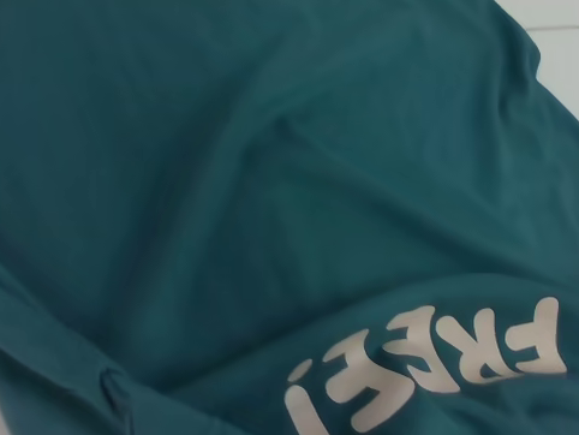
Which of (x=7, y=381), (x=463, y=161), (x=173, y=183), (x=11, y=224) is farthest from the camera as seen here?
(x=463, y=161)

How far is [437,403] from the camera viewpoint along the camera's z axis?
34.1cm

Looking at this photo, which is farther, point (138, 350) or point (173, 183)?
point (173, 183)

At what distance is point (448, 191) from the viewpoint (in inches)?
17.53

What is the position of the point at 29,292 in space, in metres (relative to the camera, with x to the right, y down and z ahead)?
(-0.108, 0.031, 0.300)

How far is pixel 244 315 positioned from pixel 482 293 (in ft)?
0.43

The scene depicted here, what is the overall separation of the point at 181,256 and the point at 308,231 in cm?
7.5

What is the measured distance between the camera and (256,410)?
1.000ft

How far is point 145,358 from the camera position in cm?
30.0

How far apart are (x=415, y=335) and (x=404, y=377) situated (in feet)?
0.10

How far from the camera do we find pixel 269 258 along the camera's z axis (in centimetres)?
36.4

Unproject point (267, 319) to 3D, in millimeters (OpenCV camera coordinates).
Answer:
(-10, 48, 342)

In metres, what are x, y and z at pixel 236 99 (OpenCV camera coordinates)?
(-0.031, -0.069, 0.425)

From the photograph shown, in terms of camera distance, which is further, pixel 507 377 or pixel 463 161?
pixel 463 161

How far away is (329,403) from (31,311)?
0.13m

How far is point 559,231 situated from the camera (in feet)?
1.51

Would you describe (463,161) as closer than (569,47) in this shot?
Yes

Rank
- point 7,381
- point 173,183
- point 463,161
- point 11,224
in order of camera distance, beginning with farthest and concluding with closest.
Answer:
1. point 463,161
2. point 173,183
3. point 11,224
4. point 7,381

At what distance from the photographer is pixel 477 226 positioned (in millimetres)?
433

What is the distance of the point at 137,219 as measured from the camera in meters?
0.35

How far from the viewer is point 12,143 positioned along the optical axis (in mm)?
344

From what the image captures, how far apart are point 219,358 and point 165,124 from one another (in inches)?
5.45

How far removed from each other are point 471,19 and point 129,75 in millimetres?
304
